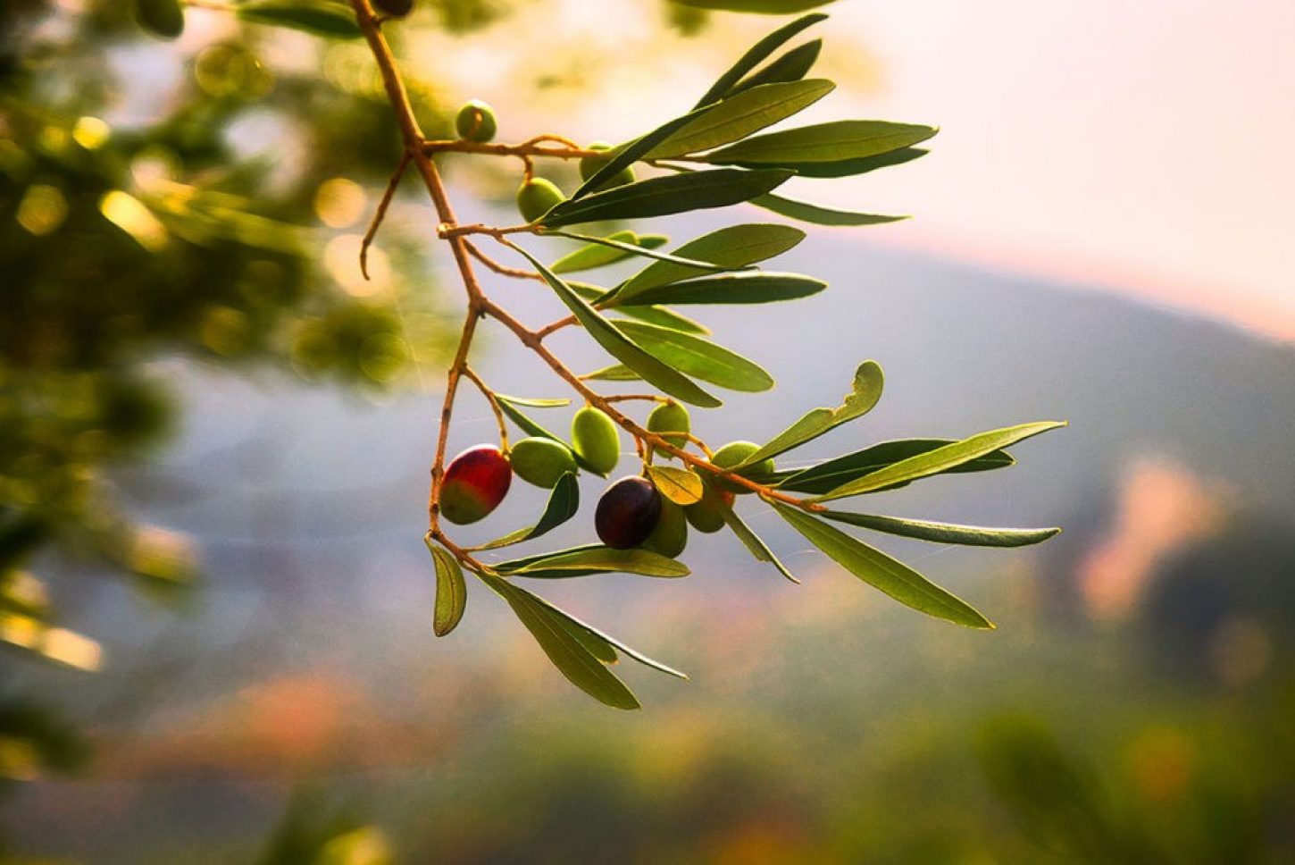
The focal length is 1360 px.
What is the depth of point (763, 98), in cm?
28.5
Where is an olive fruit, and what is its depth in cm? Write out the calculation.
Location: (474, 484)
Opposite edges: (448, 519), (498, 449)
Span in pixels = √((498 - 448)² + (519 - 449)²) = 86 px
True span ≈ 2.0 cm
Distance = focal length · true span / span in pixels = 1360 · 2.0 / 86 = 31.6 cm
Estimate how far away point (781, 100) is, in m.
0.28
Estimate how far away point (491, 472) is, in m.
0.32
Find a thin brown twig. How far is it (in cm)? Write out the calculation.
Location: (381, 213)
Opposite edges: (360, 272), (407, 150)
Span in pixels = √((407 - 360)² + (272 - 150)²) = 131 px
True span ≈ 2.8 cm
Distance = focal length · true span / span in pixels = 1360 · 2.8 / 131 = 29.1 cm
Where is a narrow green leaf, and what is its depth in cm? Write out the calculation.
Location: (940, 460)
Opposite edges: (814, 499), (1062, 421)
Span in pixels = √((1062 - 814)² + (499 - 421)²) = 260 px
True span ≈ 5.4 cm
Distance = focal length · true span / span in pixels = 1360 · 5.4 / 260 = 28.2 cm
